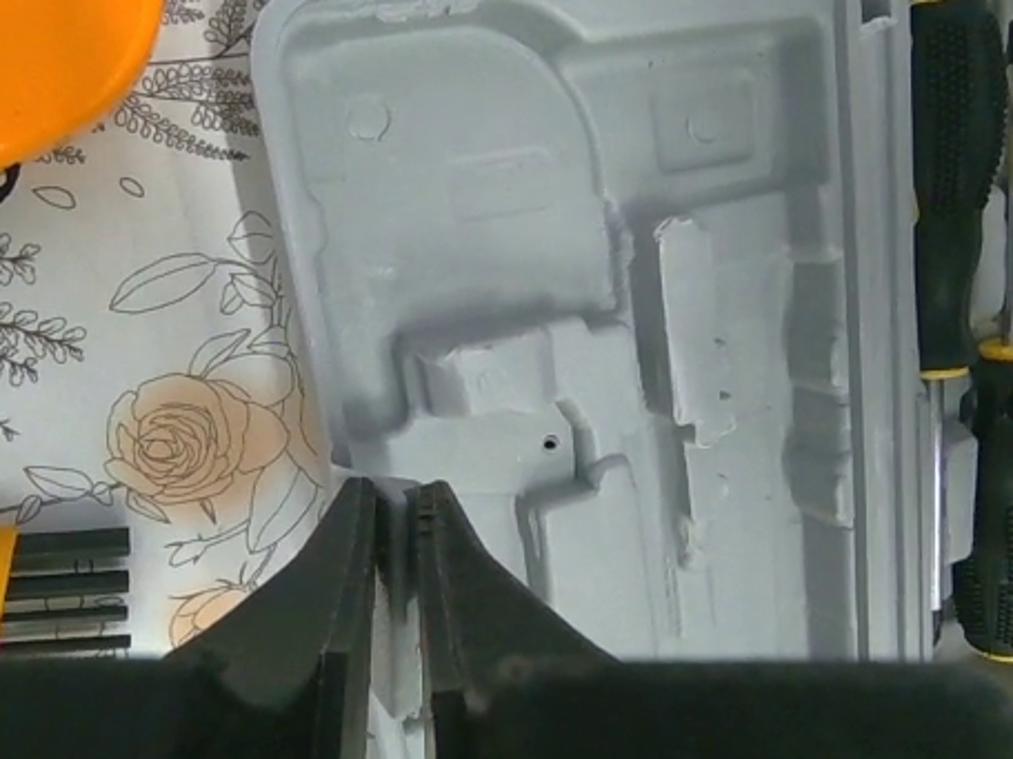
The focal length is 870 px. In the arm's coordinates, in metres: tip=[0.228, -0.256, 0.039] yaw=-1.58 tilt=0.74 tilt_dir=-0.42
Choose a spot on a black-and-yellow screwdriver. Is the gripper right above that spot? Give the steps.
Black-and-yellow screwdriver: at (958, 61)
Spot straight below the gripper: (353, 460)
Gap right in the image ≈ 0.122 m
Gap up in the image ≈ 0.080 m
Image right, in the arm's axes = (cos(yaw), sin(yaw)) = (cos(-1.58), sin(-1.58)) = (-0.009, -1.000)
Image up, in the arm's axes = (-sin(yaw), cos(yaw)) = (1.000, -0.009)
Move = gap right · image right + gap up · image up = 0.122 · (-0.009, -1.000) + 0.080 · (1.000, -0.009) = (0.079, -0.123) m
Target = tip + move = (0.228, -0.256) + (0.079, -0.123) = (0.307, -0.379) m
Distance to move = √(0.079² + (-0.123)²) = 0.146 m
Lined up (within 0.02 m)? 0.146 ≥ 0.02, so no
